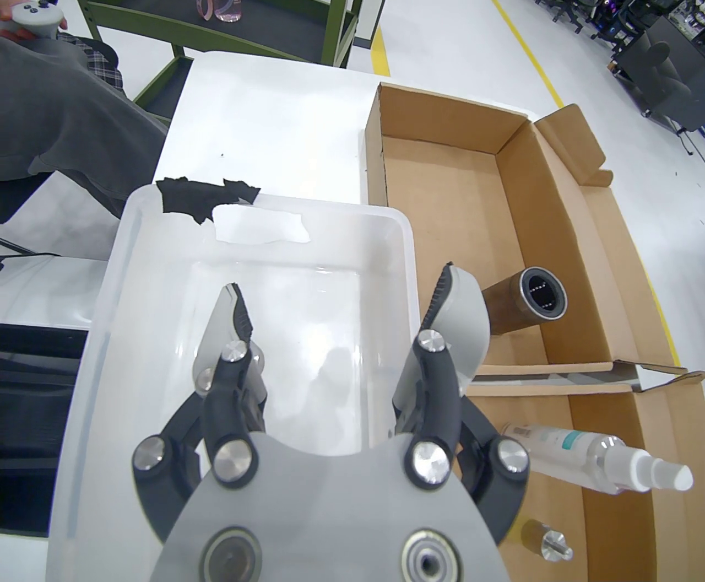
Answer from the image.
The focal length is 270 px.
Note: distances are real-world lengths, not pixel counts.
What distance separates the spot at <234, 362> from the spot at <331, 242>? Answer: around 16.6 centimetres
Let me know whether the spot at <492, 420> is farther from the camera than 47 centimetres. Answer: nope
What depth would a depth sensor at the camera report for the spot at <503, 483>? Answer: around 6.3 centimetres
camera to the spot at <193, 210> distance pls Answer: around 19.1 centimetres
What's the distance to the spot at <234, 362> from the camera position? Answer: around 8.6 centimetres
